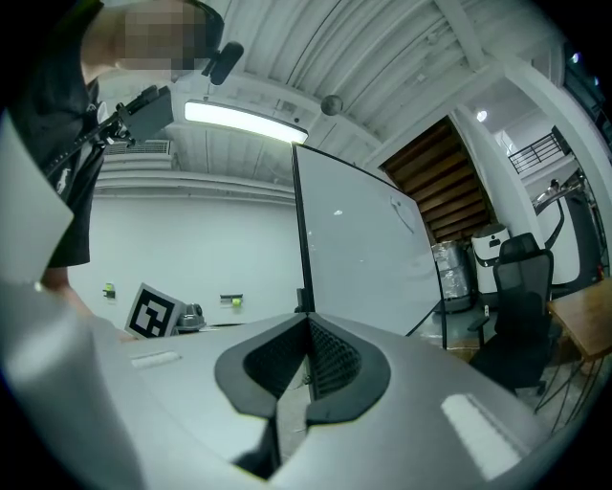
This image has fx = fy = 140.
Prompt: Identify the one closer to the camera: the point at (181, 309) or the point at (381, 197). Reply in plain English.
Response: Of the point at (181, 309) and the point at (381, 197), the shallower in depth is the point at (181, 309).

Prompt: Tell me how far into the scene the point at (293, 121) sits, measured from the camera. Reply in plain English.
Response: The point at (293, 121) lies at roughly 1.32 metres from the camera.

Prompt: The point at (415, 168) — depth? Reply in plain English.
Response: The estimated depth of the point at (415, 168) from the camera is 1.70 metres.

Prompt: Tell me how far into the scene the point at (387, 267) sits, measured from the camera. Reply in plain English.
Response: The camera is separated from the point at (387, 267) by 0.56 metres.

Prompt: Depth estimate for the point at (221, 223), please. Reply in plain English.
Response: The point at (221, 223) appears at a camera distance of 1.97 metres.

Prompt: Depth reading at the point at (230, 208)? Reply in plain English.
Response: In camera coordinates, the point at (230, 208) has a depth of 2.10 metres.

